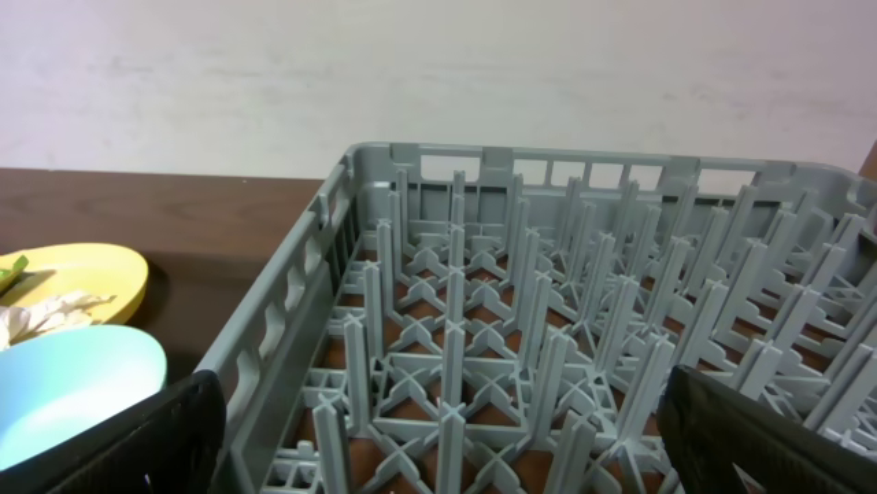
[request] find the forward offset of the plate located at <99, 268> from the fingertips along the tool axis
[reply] 28.6 cm
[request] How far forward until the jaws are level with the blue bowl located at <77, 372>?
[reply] 14.5 cm
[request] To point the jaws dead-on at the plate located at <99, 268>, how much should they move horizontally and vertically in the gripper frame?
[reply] Left: 31.1 cm, then down: 11.7 cm
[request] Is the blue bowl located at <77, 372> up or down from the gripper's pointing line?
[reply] Down
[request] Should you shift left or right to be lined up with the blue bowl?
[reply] Left
